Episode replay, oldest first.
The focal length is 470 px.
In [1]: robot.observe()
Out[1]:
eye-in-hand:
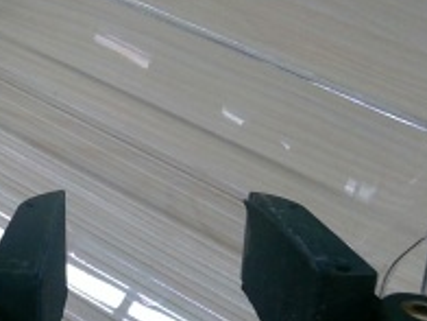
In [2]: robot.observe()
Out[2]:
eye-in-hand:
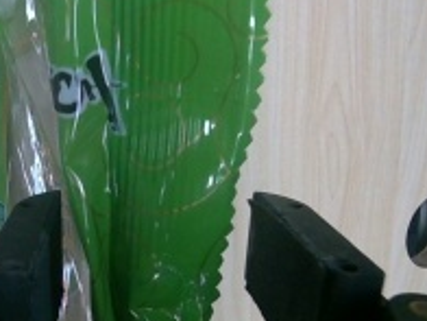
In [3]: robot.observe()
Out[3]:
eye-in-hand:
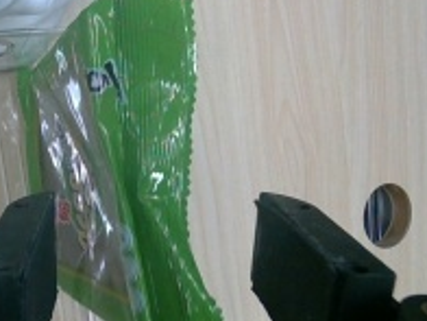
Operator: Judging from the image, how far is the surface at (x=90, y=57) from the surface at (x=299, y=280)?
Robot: 8.5 cm.
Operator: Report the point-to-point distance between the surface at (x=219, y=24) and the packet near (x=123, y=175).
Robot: 20.2 cm.
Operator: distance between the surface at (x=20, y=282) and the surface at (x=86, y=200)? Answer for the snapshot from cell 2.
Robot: 1.6 cm.
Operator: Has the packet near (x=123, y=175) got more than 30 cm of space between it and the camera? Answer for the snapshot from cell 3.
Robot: No.
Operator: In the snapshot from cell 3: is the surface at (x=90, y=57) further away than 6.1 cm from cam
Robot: Yes.
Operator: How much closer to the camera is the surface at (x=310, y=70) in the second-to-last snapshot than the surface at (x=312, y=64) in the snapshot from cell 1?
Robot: 8.3 cm.
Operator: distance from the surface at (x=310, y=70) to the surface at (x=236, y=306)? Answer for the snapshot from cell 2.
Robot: 13.1 cm.
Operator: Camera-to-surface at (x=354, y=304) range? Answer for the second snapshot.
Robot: 7.7 cm.
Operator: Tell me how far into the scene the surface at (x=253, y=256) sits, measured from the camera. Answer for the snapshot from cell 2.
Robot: 10.6 cm.
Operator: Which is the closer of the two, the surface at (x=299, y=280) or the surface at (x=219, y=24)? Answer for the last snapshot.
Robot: The surface at (x=299, y=280).
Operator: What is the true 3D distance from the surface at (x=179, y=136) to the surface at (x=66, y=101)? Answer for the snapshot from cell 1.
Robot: 6.8 cm.
